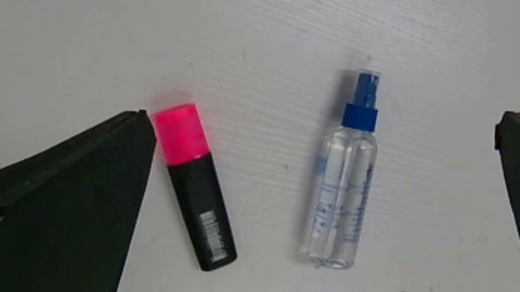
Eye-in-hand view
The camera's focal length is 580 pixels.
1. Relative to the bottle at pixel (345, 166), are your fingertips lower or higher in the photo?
higher
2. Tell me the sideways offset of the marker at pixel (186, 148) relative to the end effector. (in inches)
left 3.6 inches
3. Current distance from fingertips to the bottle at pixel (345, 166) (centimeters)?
24.4 centimeters
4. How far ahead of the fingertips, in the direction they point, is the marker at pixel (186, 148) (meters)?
0.099 meters
